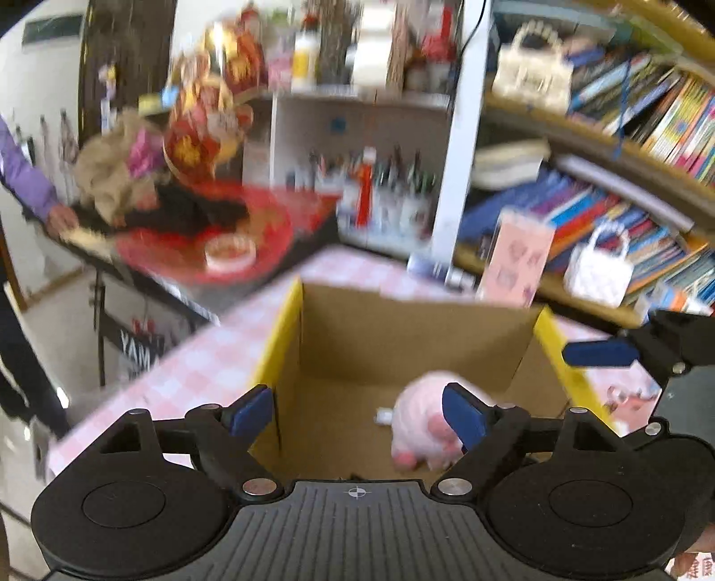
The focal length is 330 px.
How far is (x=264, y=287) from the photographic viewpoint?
1.630 ft

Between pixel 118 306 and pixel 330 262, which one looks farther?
pixel 118 306

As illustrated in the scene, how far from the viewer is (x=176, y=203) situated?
0.562 m

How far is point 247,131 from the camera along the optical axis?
2.212 feet

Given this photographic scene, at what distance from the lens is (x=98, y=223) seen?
2.171 ft

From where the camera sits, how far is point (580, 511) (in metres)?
0.044

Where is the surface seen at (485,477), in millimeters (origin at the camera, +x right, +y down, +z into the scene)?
(27, 36, 62)

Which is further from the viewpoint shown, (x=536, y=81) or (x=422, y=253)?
(x=422, y=253)

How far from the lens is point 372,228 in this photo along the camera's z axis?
740 millimetres

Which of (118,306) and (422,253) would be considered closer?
(422,253)

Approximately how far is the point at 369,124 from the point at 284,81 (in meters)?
0.273

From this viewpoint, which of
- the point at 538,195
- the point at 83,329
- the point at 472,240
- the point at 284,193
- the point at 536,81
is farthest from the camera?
the point at 83,329

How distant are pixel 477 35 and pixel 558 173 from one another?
0.290 m

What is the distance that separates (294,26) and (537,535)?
1.042m

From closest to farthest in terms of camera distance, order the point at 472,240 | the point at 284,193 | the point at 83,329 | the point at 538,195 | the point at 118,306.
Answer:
the point at 538,195 < the point at 472,240 < the point at 284,193 < the point at 118,306 < the point at 83,329

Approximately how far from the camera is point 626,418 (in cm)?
32.8

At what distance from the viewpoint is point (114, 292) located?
1.110 meters

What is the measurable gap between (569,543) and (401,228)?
0.755m

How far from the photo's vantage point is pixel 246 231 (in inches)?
22.28

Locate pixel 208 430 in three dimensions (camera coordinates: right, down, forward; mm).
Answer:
(-42, 33, 81)

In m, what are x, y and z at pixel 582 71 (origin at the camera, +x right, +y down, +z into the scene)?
(0.390, -0.415, 0.371)

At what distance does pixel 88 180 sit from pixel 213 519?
111.8cm

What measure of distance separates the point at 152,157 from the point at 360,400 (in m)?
0.912
